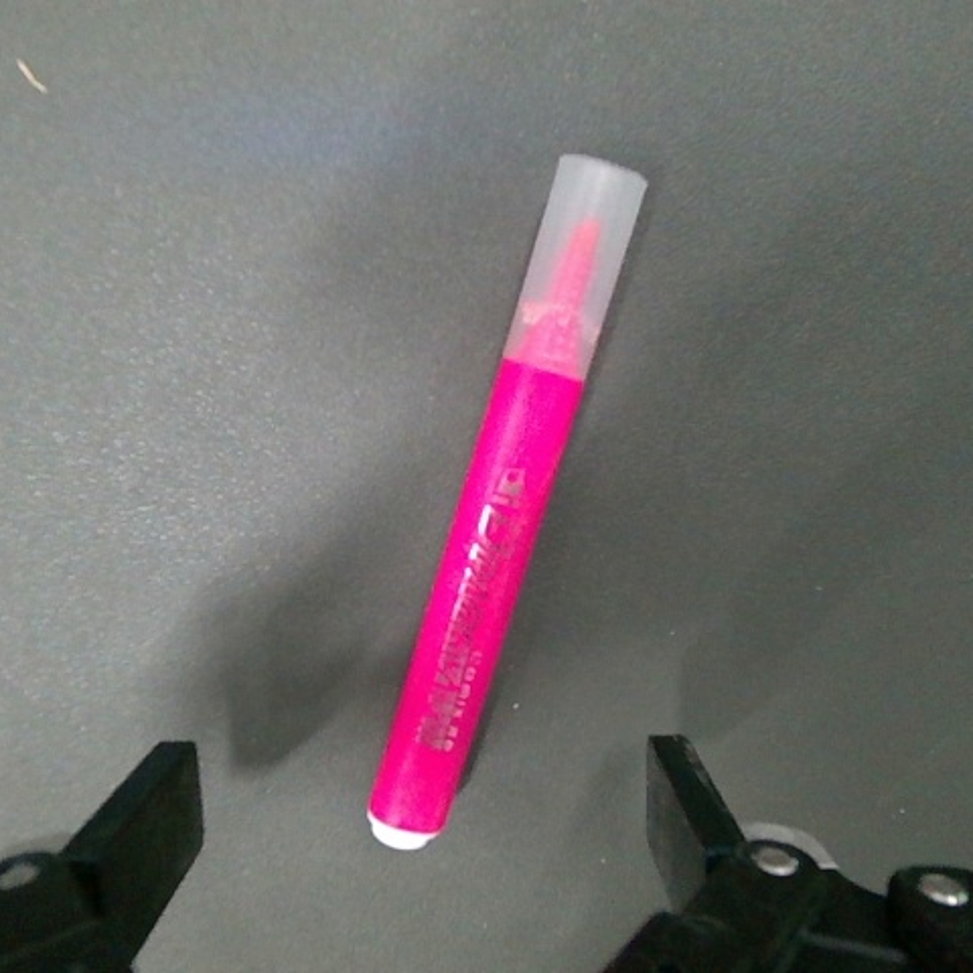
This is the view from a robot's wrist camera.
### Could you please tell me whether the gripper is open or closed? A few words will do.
It is open

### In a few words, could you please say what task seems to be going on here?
Picking up a marker

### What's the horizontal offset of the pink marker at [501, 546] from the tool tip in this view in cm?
1.5 cm to the right

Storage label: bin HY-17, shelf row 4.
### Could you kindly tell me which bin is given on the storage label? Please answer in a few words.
Bin HY-17

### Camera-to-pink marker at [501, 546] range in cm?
14.5 cm

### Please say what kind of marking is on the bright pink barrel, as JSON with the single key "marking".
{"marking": "printed lettering"}

